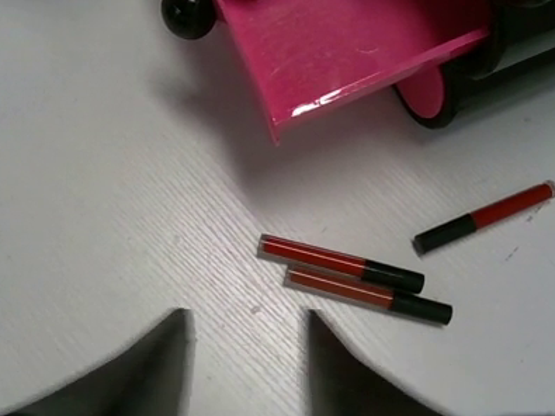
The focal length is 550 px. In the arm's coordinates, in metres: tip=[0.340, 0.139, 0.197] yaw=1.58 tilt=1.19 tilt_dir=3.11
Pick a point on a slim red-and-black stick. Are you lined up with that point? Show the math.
Slim red-and-black stick: at (447, 232)
Where the gripper would land if lowered straight down: (227, 380)
Gap right in the picture ≈ 0.136 m
Gap up in the picture ≈ 0.093 m
Picture right, in the arm's axes = (cos(yaw), sin(yaw)) = (cos(1.58), sin(1.58)) = (-0.009, 1.000)
Picture up, in the arm's axes = (-sin(yaw), cos(yaw)) = (-1.000, -0.009)
Move = gap right × picture right + gap up × picture up = 0.136 × (-0.009, 1.000) + 0.093 × (-1.000, -0.009) = (-0.094, 0.135) m
Goal = tip + move = (0.340, 0.139) + (-0.094, 0.135) = (0.246, 0.274) m
Distance to move = √((-0.094)² + 0.135²) = 0.165 m
Lined up (within 0.02 m)? 0.165 ≥ 0.02, so no
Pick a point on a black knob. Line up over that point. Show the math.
Black knob: at (188, 10)
Where the gripper would land if lowered straight down: (227, 380)
Gap right in the picture ≈ -0.028 m
Gap up in the picture ≈ 0.183 m
Picture right, in the arm's axes = (cos(yaw), sin(yaw)) = (cos(1.58), sin(1.58)) = (-0.009, 1.000)
Picture up, in the arm's axes = (-sin(yaw), cos(yaw)) = (-1.000, -0.009)
Move = gap right × picture right + gap up × picture up = -0.028 × (-0.009, 1.000) + 0.183 × (-1.000, -0.009) = (-0.183, -0.030) m
Goal = tip + move = (0.340, 0.139) + (-0.183, -0.030) = (0.157, 0.109) m
Distance to move = √((-0.183)² + (-0.030)²) = 0.185 m
Lined up to begin with (within 0.02 m)? 0.185 ≥ 0.02, so no
